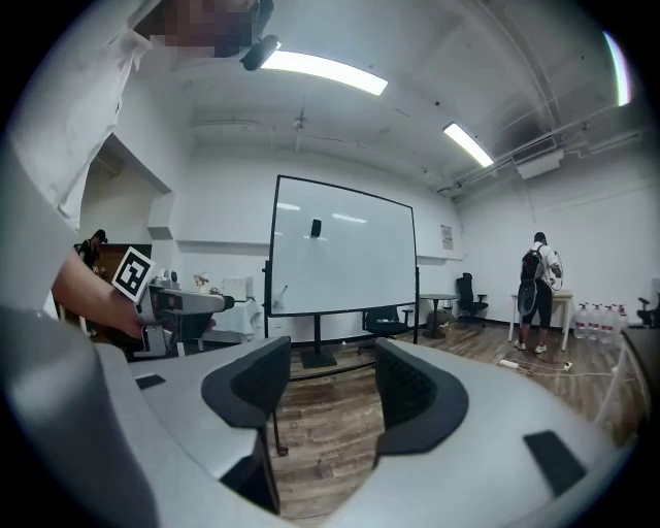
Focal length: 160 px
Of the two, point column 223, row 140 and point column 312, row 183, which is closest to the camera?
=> Point column 312, row 183
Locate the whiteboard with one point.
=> column 344, row 248
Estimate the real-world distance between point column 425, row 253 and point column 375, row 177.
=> About 178 cm
